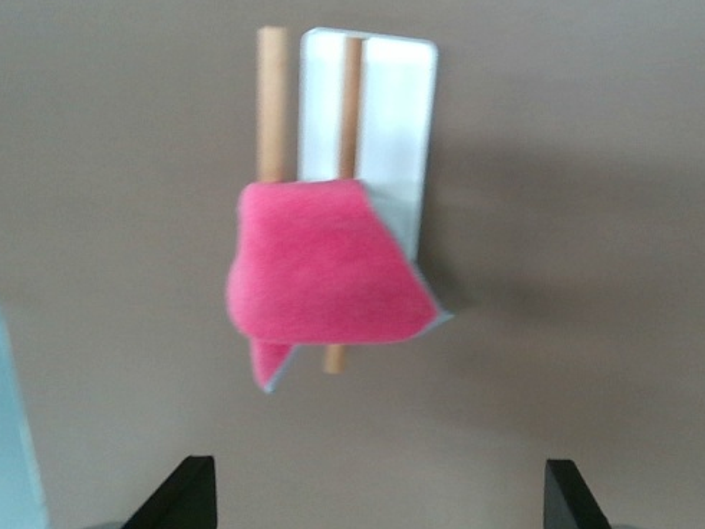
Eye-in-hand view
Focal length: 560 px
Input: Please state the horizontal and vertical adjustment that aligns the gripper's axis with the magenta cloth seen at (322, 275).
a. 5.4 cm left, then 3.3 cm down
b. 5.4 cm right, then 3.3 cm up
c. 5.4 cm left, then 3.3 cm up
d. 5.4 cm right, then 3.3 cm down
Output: c
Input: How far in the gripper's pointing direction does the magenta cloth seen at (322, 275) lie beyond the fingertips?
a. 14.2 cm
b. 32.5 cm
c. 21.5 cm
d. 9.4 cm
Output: c
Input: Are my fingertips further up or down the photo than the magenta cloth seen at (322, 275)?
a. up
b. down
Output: b
